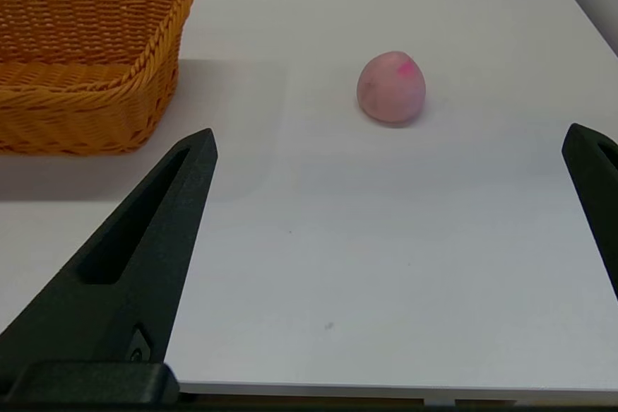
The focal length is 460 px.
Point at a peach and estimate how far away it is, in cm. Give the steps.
Position in the image: (391, 87)
Endpoints: (391, 51), (391, 126)
Apparent size = 126 − 51 = 75 px
Physical size ≈ 6.3 cm
Distance = focal length × physical size ÷ apparent size = 460 × 6.3 ÷ 75 = 38.6 cm
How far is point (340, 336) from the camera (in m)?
0.253
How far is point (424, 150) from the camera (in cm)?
36.7
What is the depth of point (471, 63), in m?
0.463
